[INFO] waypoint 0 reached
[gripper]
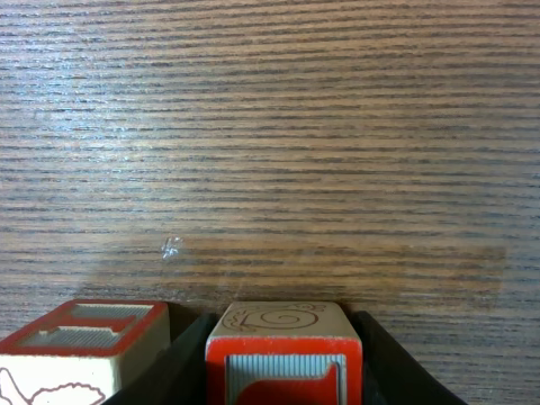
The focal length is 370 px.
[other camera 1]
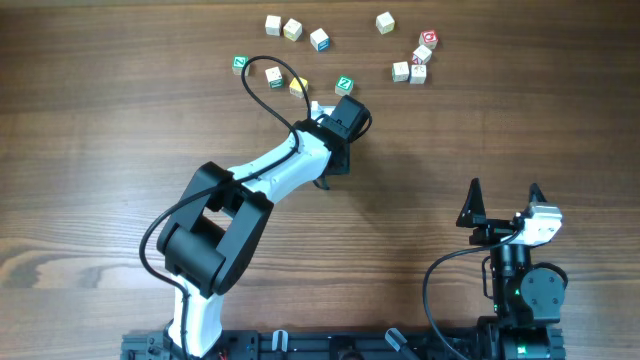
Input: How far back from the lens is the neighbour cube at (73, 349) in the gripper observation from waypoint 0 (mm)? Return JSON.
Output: {"estimate_mm": 79}
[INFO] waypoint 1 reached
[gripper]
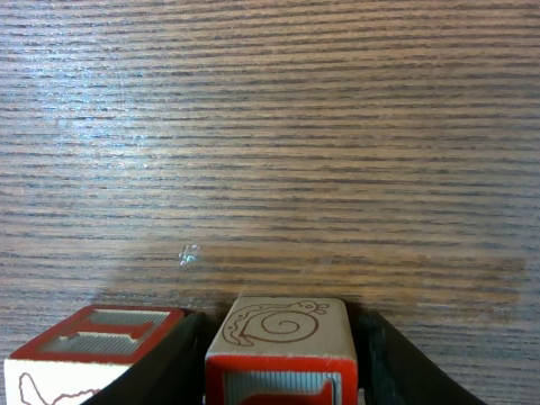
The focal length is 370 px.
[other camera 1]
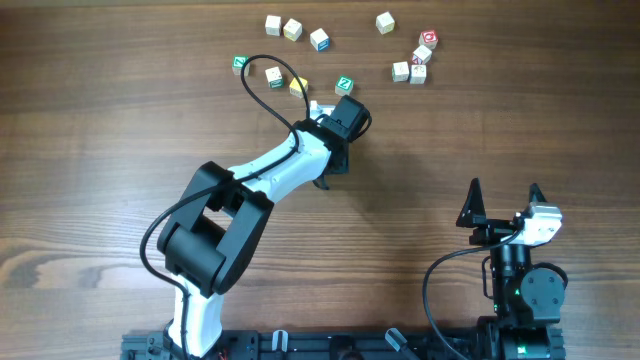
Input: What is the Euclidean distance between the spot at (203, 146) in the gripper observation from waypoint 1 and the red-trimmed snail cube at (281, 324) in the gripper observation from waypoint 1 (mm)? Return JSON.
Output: {"estimate_mm": 50}
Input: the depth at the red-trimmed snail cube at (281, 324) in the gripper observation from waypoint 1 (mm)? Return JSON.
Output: {"estimate_mm": 85}
